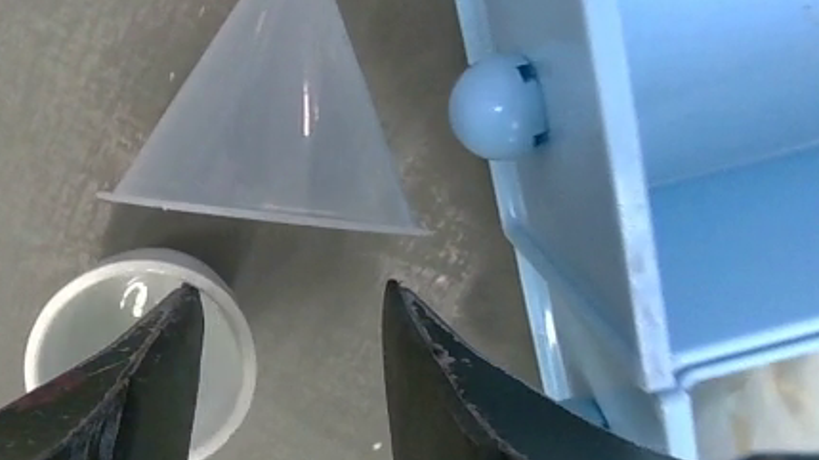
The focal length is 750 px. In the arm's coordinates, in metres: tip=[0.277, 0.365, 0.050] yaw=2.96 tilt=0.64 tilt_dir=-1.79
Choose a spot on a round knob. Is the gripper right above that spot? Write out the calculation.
Round knob: pixel (497, 105)
Going straight down, the gripper lands at: (290, 252)
Offset right in the picture ≈ 0.035 m
Offset up in the picture ≈ 0.040 m
Picture right, in the arm's axes = (cos(yaw), sin(yaw)) = (cos(2.96), sin(2.96)) = (-0.984, 0.181)
Picture up, in the arm's axes = (-sin(yaw), cos(yaw)) = (-0.181, -0.984)
Move = offset right · picture right + offset up · picture up = 0.035 · (-0.984, 0.181) + 0.040 · (-0.181, -0.984) = (-0.042, -0.033) m
New position = tip + move = (0.277, 0.365) + (-0.042, -0.033) = (0.235, 0.332) m
Distance to move = √((-0.042)² + (-0.033)²) = 0.053 m
Lined up (within 0.02 m)? 0.053 ≥ 0.02, so no
